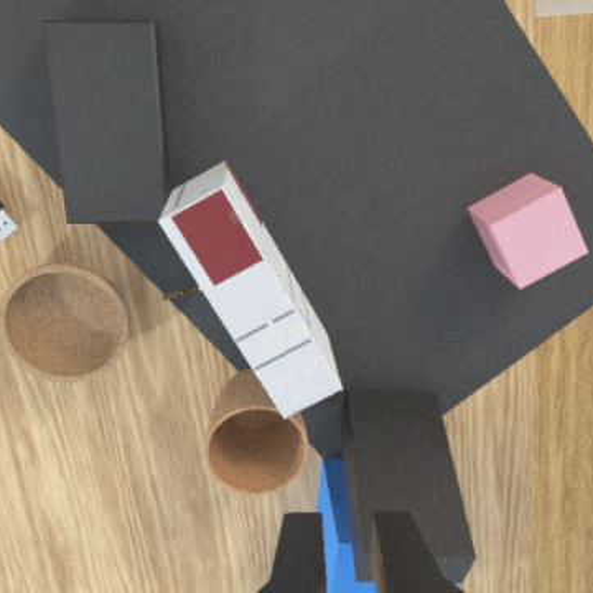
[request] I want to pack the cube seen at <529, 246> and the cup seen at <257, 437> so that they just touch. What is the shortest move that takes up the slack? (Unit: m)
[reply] 0.133
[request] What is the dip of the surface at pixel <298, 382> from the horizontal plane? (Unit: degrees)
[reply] 0
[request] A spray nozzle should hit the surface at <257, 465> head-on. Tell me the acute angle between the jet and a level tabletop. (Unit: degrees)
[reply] 5
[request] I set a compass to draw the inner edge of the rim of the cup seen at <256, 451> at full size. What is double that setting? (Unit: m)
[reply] 0.050
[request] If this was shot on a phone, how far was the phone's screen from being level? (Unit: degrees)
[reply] 21
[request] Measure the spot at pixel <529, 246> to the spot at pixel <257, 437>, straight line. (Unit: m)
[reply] 0.187
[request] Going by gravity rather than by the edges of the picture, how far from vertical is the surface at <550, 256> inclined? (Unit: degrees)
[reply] 90
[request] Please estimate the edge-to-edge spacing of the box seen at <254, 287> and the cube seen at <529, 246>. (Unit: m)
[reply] 0.102
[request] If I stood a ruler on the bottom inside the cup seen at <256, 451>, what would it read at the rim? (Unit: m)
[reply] 0.054
